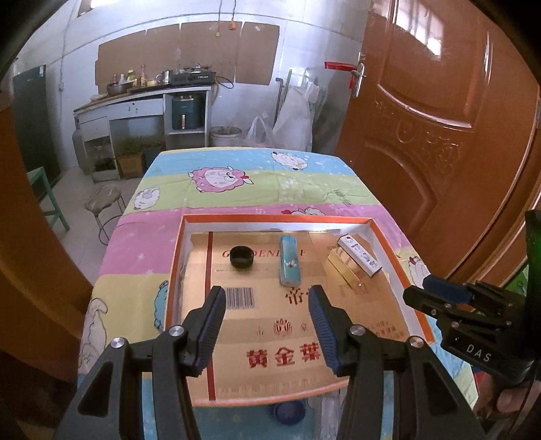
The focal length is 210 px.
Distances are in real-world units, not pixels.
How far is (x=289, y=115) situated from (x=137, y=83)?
4.717 feet

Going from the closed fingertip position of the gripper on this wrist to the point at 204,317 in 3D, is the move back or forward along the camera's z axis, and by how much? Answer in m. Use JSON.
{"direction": "back", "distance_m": 0.043}

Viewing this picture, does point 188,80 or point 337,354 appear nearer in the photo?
point 337,354

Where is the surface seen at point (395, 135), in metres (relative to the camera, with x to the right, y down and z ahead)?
(0.469, -0.374, 0.599)

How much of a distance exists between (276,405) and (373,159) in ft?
2.867

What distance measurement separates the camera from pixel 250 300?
0.220 meters

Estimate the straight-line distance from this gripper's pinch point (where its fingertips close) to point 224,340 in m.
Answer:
0.100

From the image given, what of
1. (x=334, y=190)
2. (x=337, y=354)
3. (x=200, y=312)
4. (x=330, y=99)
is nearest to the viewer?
(x=337, y=354)

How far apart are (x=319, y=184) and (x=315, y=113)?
119.8cm

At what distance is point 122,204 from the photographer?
1.147 meters

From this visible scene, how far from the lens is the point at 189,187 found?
37.3 cm

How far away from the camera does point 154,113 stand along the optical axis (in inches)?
45.77

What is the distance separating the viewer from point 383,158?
685 millimetres

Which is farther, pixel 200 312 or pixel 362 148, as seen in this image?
pixel 362 148

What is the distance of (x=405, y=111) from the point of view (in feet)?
1.695

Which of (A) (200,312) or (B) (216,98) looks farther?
(B) (216,98)

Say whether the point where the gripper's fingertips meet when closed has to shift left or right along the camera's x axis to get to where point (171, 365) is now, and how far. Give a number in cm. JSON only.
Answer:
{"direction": "left", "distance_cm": 3.3}

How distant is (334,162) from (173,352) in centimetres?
60.4

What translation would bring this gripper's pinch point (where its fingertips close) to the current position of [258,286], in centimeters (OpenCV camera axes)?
(-1.2, 2.3, 10.4)

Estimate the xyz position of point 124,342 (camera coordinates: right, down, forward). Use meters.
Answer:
(-0.060, 0.044, 0.062)

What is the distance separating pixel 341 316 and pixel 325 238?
23.5 centimetres

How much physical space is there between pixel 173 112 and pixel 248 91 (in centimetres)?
71.4

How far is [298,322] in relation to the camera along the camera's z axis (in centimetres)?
21.2

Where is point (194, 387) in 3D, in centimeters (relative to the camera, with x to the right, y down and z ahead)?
(-7.0, 14.2, 14.9)

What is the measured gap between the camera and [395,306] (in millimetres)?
240

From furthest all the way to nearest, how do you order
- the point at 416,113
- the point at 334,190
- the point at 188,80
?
the point at 188,80, the point at 416,113, the point at 334,190

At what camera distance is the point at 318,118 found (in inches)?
54.64
